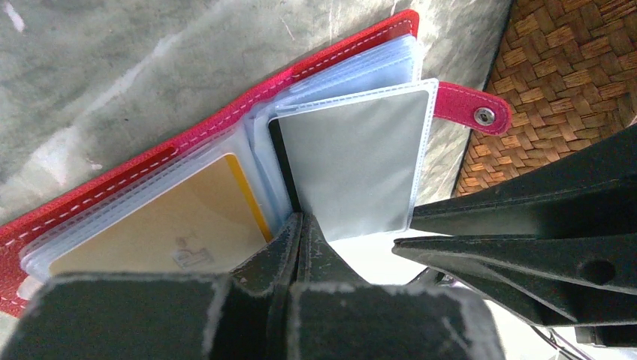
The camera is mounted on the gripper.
The tan-orange card near [197, 230] lies, in relation to the woven basket near [565, 71], on the left side of it in the image.
In the image, the sideways direction away from the wallet near [219, 183] for the gripper is right.
Considering only the image's vertical axis, the way the wallet near [219, 183] lies from the woven basket near [565, 71] is down.
Vertical direction in the photo, the tan-orange card near [197, 230] to the woven basket near [565, 71]: up.
toward the woven basket near [565, 71], the camera-relative depth direction for the wallet near [219, 183]: farther
